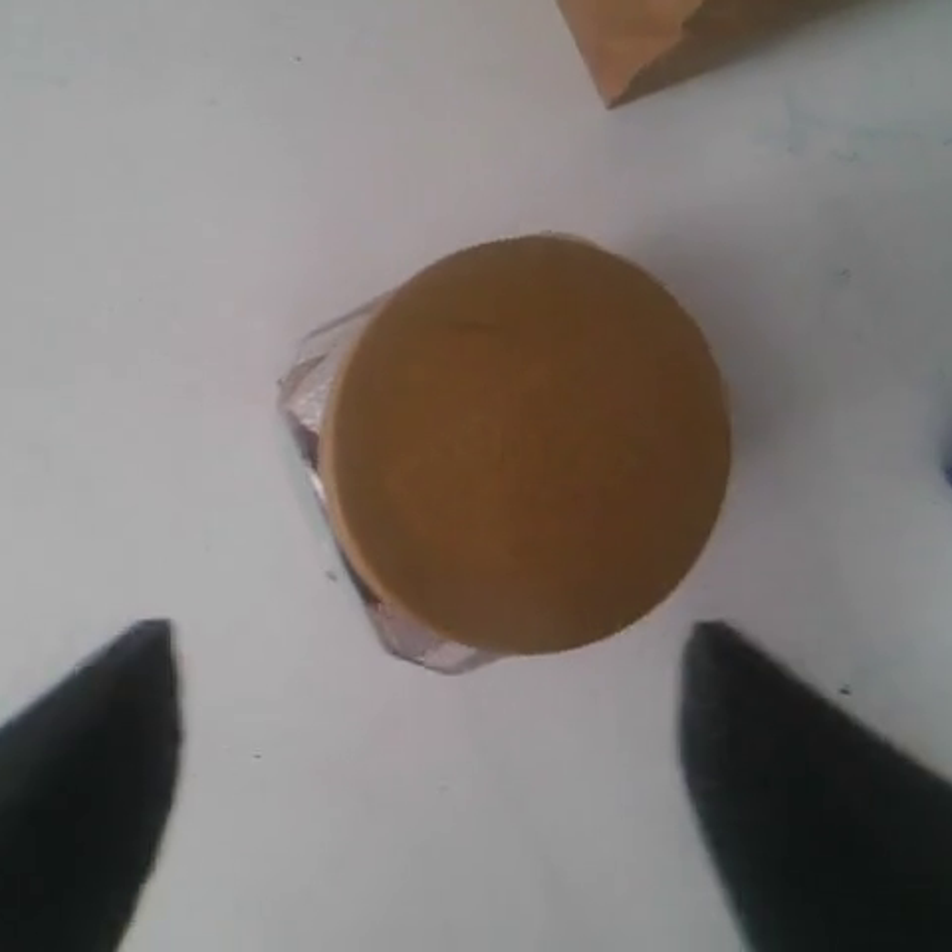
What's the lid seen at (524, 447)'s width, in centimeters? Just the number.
9.1
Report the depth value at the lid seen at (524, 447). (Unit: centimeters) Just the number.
22.1
